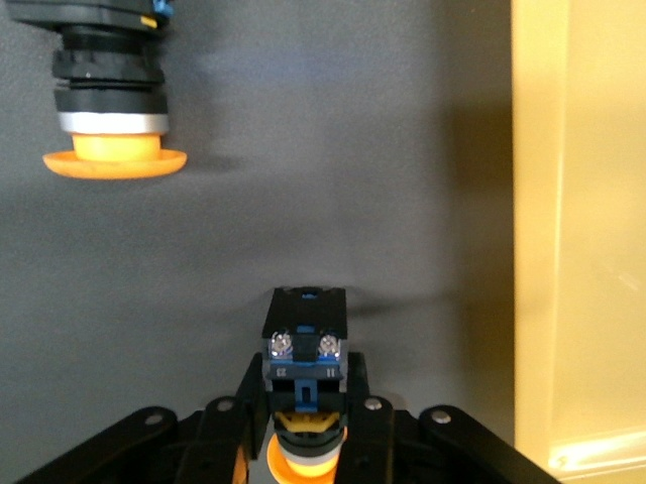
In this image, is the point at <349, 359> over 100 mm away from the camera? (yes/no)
Yes.

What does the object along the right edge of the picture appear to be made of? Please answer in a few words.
Smooth, glossy plastic

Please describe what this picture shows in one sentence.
The picture shows a black gripper at the bottom around a push-button assembly with an orange-yellow head, a similar assembly at the upper left, and part of a yellow tray-like object on the right, all against a grey surface.

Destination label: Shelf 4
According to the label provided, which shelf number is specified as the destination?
Shelf 4

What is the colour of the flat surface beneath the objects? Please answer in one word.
Grey

